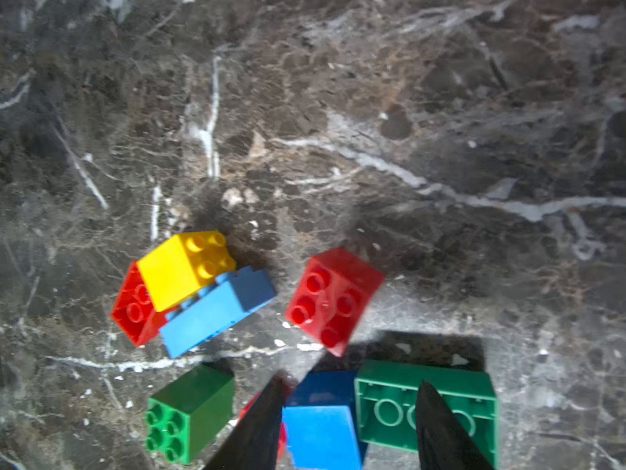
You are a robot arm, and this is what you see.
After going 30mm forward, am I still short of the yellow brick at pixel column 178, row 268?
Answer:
yes
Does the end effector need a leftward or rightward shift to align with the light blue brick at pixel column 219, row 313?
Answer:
left
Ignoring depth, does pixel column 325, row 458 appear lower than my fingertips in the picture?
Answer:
yes
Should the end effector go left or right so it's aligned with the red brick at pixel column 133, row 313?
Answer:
left
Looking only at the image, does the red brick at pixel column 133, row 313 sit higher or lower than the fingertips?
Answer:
higher
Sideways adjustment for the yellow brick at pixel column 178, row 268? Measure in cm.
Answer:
9.7cm to the left
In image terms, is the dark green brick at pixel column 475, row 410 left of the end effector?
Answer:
no
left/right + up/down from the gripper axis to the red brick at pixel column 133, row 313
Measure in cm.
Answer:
15.0cm to the left, 3.6cm down
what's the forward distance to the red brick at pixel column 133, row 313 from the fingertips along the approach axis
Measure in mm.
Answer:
79mm
